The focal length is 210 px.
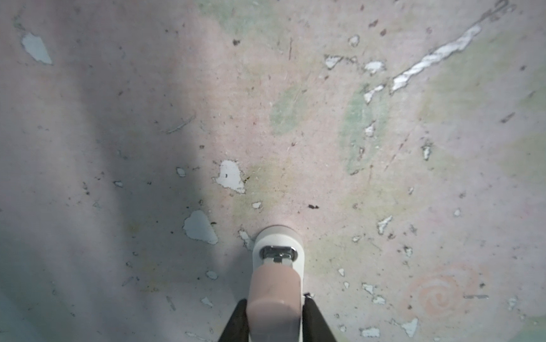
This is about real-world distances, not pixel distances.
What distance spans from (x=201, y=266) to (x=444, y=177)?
135 mm

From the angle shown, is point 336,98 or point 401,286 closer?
point 336,98

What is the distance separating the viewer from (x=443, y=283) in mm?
115

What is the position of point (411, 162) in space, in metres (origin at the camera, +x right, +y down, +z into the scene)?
(0.062, -0.003, 0.095)

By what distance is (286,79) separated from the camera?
8.9cm

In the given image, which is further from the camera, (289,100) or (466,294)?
(466,294)

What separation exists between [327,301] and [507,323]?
0.108 m

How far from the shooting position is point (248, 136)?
0.097 metres

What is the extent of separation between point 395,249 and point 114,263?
16.7 centimetres

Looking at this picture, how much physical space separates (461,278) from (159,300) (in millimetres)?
184

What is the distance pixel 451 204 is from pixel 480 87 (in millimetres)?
48

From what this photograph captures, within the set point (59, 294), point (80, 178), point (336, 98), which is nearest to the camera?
point (336, 98)

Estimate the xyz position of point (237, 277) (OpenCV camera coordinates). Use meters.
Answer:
(-0.022, 0.061, 0.126)

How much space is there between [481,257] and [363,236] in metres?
0.063

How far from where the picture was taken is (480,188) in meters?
0.096

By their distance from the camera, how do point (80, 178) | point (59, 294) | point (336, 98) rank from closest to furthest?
point (336, 98) < point (80, 178) < point (59, 294)

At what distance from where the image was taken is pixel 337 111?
3.58 inches

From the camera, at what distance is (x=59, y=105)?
10.0cm

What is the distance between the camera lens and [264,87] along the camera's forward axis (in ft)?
0.296

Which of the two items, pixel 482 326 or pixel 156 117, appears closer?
pixel 156 117

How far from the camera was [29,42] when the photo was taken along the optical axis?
0.093 m

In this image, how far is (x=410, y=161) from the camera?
95 mm

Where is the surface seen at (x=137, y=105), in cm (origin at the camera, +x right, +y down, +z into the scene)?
(-6.1, -2.7, 9.7)
